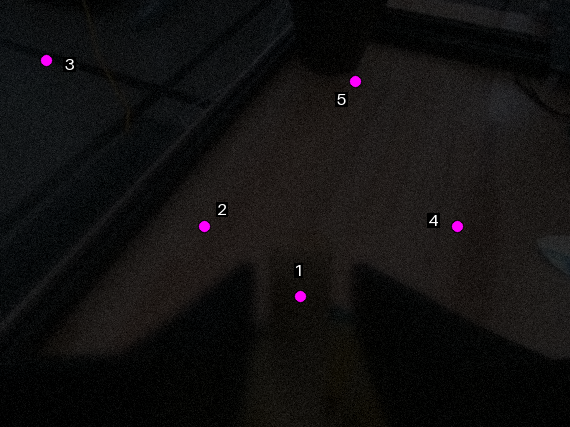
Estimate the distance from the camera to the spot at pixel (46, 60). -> The depth of the spot at pixel (46, 60) is 208.2 centimetres.
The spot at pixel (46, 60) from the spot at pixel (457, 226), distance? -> The estimated distance from the spot at pixel (457, 226) to the spot at pixel (46, 60) is 244.6 centimetres.
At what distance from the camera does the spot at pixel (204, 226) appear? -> The spot at pixel (204, 226) is at a depth of 32.5 centimetres.
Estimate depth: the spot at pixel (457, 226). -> The spot at pixel (457, 226) lies at roughly 33.5 centimetres from the camera.
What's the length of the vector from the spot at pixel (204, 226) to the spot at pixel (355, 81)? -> The distance separating the spot at pixel (204, 226) and the spot at pixel (355, 81) is roughly 27.7 centimetres.
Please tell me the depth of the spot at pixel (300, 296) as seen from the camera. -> The depth of the spot at pixel (300, 296) is 10.1 centimetres.
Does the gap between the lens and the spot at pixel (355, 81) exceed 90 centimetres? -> no
